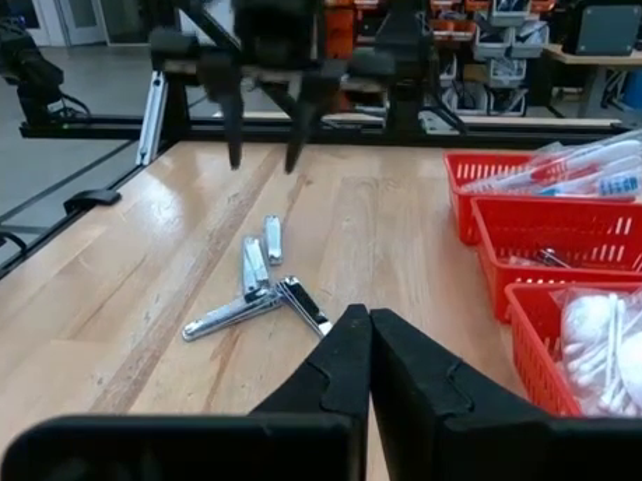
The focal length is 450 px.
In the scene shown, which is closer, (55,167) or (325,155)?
(325,155)

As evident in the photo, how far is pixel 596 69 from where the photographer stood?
2161 mm

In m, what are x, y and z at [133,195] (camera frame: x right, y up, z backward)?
(-0.228, 0.055, -0.550)

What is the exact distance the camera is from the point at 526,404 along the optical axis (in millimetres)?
60

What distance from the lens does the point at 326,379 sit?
6.7 cm

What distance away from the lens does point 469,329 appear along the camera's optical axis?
31.7cm

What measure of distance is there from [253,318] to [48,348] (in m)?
0.145

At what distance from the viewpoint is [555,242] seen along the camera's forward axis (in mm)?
404

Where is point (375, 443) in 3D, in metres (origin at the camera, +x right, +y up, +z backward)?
(0.028, -0.106, -0.233)

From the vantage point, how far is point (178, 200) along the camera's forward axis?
53.2 cm

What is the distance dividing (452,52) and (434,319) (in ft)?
6.663

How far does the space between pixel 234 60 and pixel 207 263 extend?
0.582ft

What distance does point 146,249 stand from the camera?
43.8cm

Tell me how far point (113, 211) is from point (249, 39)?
277 millimetres

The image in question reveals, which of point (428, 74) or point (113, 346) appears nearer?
point (113, 346)

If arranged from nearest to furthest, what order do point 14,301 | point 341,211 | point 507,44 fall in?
point 14,301
point 341,211
point 507,44

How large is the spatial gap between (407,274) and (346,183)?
20.7cm

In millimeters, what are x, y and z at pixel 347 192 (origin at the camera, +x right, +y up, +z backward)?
(32, 58, -545)

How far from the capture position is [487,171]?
0.481 meters

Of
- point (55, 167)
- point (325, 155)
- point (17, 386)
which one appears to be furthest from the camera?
point (55, 167)

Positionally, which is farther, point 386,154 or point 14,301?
point 386,154

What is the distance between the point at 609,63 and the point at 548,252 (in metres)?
1.933

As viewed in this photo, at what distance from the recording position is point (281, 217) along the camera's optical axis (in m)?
0.493
